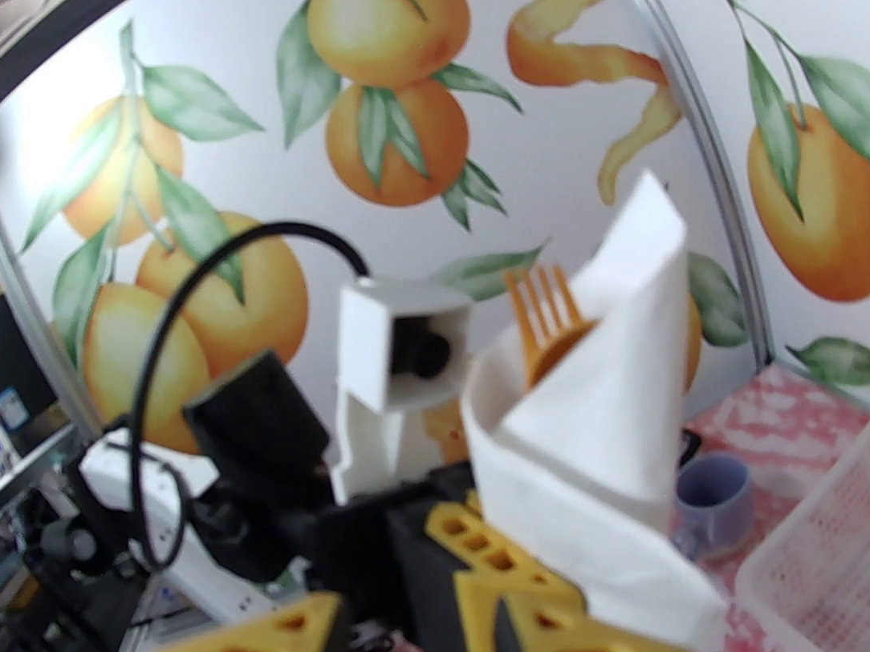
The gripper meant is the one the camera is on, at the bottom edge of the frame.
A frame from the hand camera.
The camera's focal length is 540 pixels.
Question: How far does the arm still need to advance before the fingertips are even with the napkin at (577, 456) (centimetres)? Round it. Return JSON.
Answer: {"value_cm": 5}

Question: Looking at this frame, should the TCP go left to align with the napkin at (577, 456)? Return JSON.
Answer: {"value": false}

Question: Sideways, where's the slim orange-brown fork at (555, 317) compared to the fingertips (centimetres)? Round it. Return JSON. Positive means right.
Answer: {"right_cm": 3}

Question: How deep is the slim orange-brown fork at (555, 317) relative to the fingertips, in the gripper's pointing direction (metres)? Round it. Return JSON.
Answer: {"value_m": 0.08}

